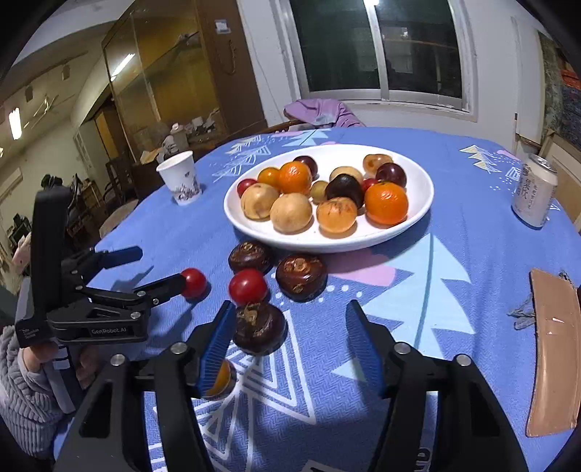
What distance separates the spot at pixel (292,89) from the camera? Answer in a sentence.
The depth of the spot at pixel (292,89) is 118.6 centimetres.
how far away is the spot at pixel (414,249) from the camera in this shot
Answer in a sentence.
The range from the camera to the spot at pixel (414,249) is 19.4 centimetres.
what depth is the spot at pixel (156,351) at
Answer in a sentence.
The depth of the spot at pixel (156,351) is 16.0 centimetres.
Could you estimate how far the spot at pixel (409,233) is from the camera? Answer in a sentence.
The depth at the spot at pixel (409,233) is 21.1 centimetres.
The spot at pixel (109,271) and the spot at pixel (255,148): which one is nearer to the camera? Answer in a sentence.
Comparing the spot at pixel (109,271) with the spot at pixel (255,148), the nearer to the camera is the spot at pixel (109,271).
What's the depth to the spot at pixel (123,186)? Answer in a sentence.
In camera coordinates, the spot at pixel (123,186) has a depth of 147.9 centimetres.
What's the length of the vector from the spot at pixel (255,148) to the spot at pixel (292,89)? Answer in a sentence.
The direct distance between the spot at pixel (255,148) and the spot at pixel (292,89) works out to 100.7 centimetres.
